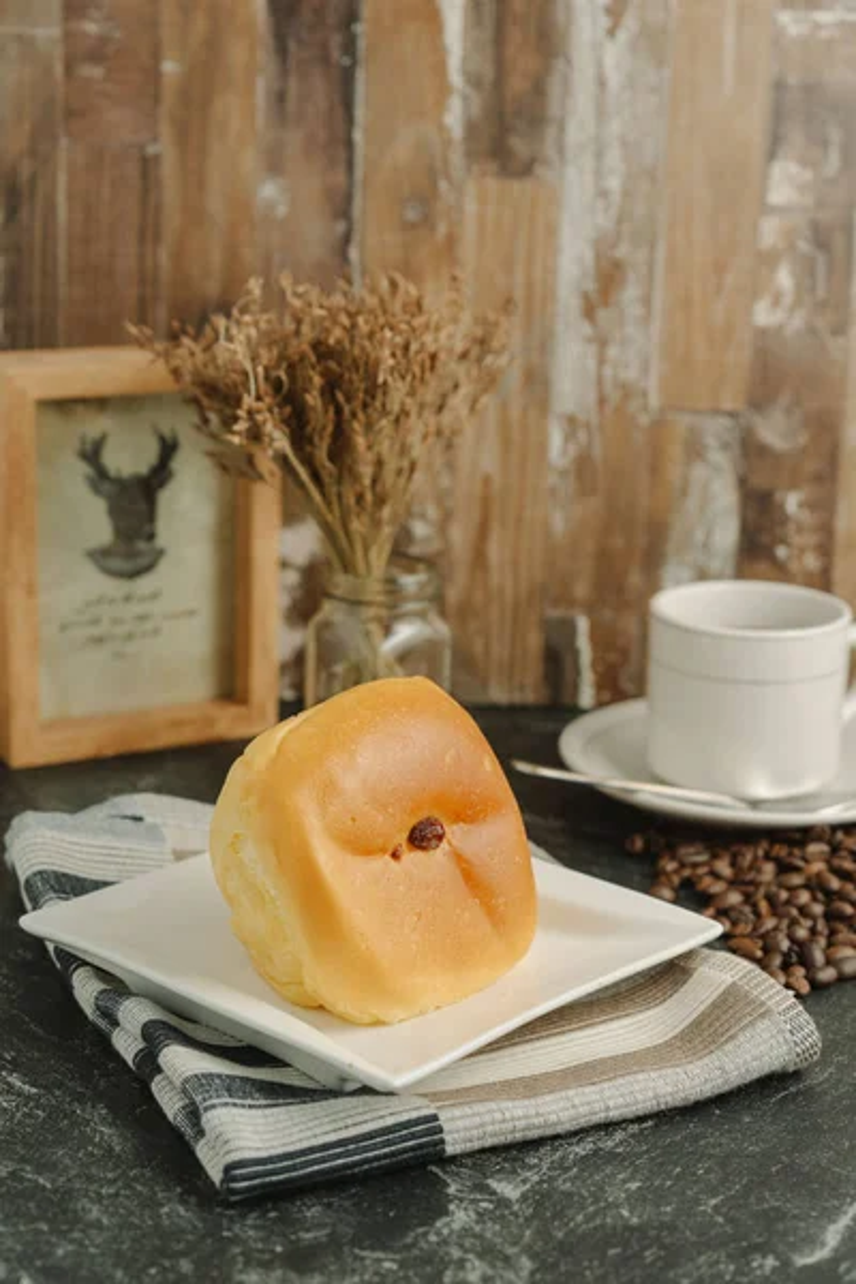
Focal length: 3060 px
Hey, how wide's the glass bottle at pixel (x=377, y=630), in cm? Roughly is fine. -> 6 centimeters
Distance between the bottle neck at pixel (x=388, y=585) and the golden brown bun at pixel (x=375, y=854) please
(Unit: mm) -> 252 millimeters
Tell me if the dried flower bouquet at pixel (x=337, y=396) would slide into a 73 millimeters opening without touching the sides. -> no
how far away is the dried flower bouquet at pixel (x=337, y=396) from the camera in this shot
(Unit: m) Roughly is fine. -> 1.16 meters
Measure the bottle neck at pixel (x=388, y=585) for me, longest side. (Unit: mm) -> 44 millimeters
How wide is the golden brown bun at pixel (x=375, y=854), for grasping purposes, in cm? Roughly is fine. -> 10 centimeters
